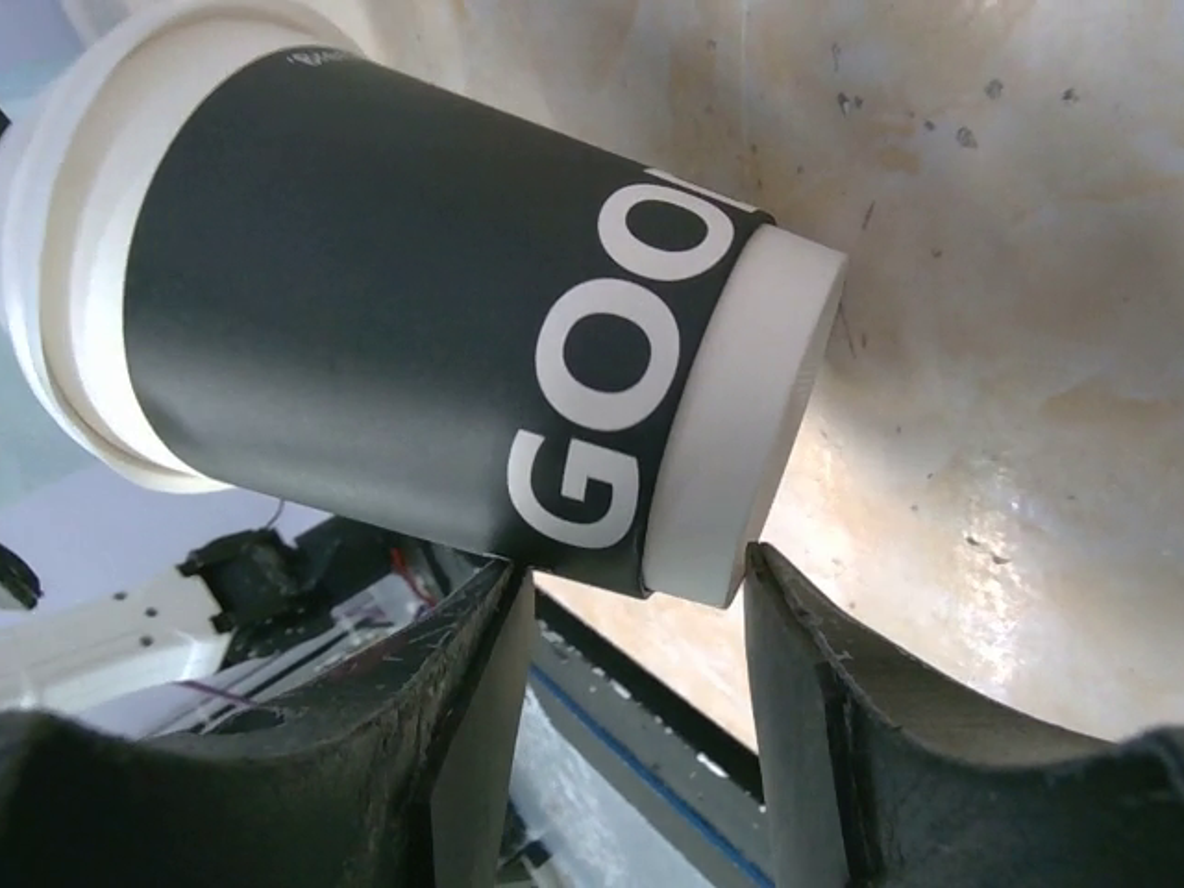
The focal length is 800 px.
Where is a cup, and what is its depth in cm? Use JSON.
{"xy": [365, 304], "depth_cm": 10.7}
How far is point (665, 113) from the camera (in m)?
0.156
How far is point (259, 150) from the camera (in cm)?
11.0
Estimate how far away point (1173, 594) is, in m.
0.122
